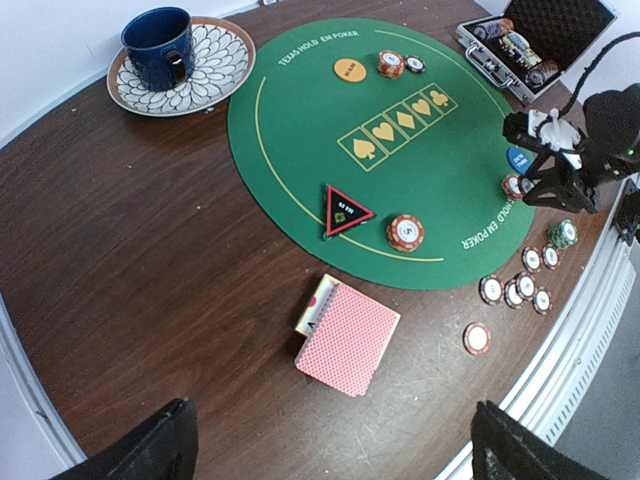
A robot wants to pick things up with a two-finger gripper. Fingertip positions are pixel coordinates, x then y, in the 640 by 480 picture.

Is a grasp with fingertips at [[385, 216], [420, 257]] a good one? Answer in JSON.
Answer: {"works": true}

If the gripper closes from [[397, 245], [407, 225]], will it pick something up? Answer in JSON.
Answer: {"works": false, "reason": "too_narrow"}

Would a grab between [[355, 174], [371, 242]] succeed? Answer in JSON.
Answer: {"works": false, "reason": "slips"}

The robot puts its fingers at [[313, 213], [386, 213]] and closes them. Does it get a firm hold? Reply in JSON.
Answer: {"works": true}

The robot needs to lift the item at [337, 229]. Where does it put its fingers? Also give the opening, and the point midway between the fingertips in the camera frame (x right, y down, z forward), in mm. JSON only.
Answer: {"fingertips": [[327, 176], [343, 246]], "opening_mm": 88, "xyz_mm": [8, -45, 382]}

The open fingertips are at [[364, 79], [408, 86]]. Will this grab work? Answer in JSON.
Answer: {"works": false, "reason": "misses"}

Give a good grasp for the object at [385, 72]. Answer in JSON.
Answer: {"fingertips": [[369, 61], [406, 77]]}

